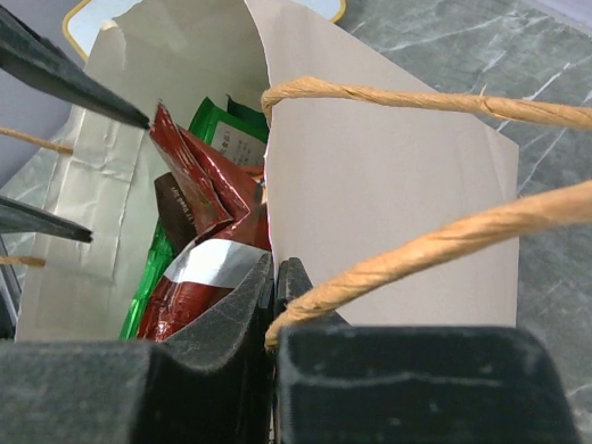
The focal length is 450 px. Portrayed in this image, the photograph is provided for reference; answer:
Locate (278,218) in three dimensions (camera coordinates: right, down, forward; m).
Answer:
(-0.006, -0.001, 0.144)

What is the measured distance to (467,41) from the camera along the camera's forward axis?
488mm

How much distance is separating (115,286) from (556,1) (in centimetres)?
50.6

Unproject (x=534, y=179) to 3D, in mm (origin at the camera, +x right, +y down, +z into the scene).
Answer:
(225, -40, 417)

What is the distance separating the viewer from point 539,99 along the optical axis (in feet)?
1.440

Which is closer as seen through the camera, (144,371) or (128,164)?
(144,371)

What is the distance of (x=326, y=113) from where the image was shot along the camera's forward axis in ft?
0.597

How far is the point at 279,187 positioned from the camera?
0.148m

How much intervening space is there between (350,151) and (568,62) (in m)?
0.374

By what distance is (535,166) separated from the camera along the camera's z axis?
1.380ft

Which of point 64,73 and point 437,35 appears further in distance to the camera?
point 437,35

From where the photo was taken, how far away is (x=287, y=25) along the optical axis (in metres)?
0.175

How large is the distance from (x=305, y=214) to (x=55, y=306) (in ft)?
0.583

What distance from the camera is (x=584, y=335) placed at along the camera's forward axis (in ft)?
1.202

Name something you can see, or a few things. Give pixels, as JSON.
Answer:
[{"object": "twisted handle", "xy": [438, 106]}, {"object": "bag wall", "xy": [381, 190]}]

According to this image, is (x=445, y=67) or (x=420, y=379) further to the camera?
(x=445, y=67)

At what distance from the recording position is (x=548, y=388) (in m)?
0.034

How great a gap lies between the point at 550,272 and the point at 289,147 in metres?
0.331
